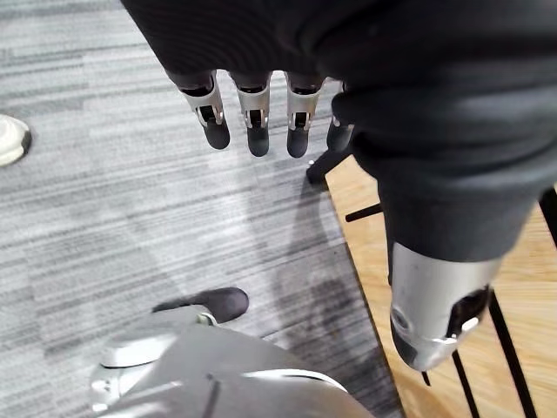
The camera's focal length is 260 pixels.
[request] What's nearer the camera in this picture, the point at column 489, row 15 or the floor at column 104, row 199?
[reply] The point at column 489, row 15
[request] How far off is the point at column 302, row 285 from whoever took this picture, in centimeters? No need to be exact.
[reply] Approx. 61 cm
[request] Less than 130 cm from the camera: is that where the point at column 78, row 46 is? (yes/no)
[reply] Yes
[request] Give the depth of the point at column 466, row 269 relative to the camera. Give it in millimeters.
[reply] Approx. 69 mm
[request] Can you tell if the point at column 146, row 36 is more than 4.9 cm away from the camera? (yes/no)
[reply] Yes
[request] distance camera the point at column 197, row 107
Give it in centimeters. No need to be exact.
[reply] Approx. 14 cm
